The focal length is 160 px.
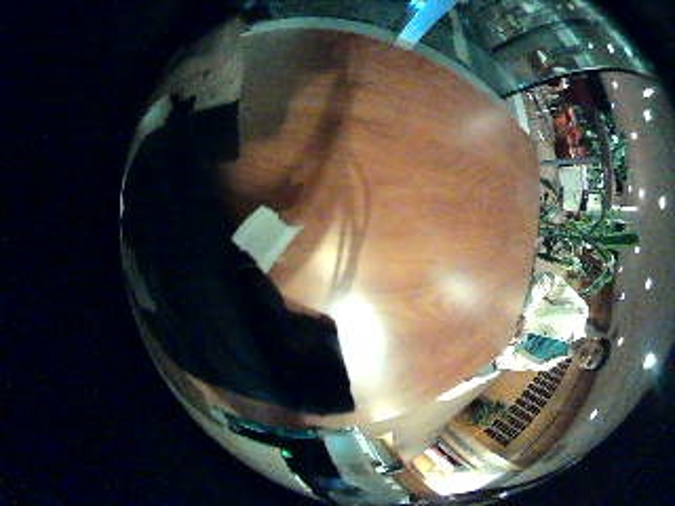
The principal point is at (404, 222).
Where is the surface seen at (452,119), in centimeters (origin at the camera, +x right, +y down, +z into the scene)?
(6.1, -13.3, 17.6)

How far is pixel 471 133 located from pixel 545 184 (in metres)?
0.700

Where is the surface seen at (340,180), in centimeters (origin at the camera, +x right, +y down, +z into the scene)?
(-5.4, -3.6, 12.5)

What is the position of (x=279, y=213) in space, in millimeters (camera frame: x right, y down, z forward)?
(-98, -7, 103)

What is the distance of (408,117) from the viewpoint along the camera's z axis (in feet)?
0.486

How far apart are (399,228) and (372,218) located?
2.9cm

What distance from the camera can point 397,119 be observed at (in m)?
0.143

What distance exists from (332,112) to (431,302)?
228 mm

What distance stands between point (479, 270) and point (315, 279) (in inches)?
8.57

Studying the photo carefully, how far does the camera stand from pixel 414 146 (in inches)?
6.07

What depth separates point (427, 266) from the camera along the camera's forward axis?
17.3 centimetres

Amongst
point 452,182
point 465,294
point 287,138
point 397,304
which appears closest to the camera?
point 287,138

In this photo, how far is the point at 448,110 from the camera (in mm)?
172

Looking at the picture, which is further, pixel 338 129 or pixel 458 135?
pixel 458 135

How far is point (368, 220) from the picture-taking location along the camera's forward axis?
5.46 inches

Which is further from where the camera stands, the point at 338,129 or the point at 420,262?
the point at 420,262

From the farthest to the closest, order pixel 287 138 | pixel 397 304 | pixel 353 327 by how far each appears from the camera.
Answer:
pixel 397 304
pixel 353 327
pixel 287 138

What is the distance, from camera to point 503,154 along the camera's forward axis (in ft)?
0.769

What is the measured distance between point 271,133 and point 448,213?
0.193 meters

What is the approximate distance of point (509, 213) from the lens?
0.252 m

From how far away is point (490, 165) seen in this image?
21.6 cm

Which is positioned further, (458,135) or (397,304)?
(458,135)

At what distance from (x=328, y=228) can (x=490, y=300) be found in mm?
288
